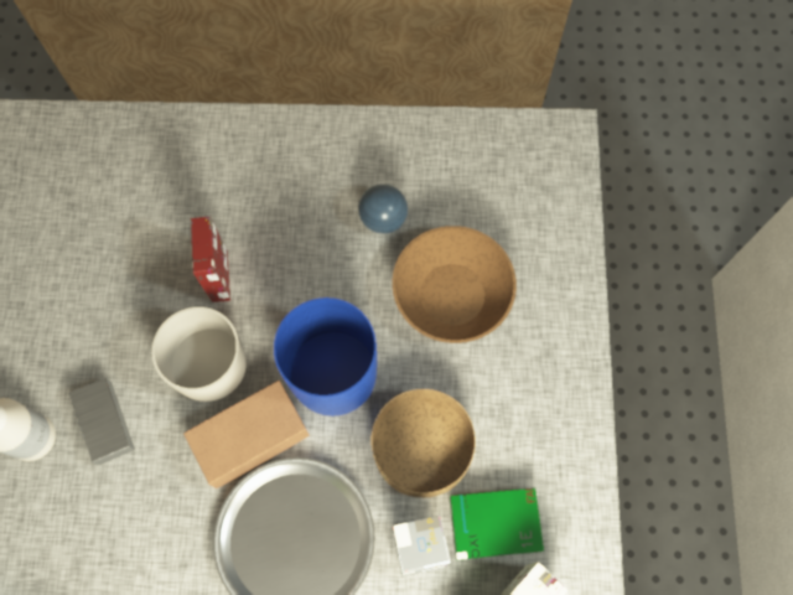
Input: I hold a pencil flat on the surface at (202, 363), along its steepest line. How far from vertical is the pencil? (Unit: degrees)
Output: 90°.
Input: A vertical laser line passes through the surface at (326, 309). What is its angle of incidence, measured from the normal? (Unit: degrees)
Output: 89°.
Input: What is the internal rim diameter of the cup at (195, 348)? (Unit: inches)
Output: 3 inches.
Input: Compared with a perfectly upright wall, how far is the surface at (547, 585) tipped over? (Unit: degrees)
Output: 90°.
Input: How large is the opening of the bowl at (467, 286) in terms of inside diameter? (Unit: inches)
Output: 5 inches.
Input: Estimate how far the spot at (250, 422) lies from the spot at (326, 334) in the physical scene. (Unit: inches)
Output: 5 inches.
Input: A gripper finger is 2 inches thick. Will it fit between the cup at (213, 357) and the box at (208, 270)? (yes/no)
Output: No.
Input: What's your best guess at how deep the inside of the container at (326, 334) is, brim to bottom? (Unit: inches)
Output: 4 inches.
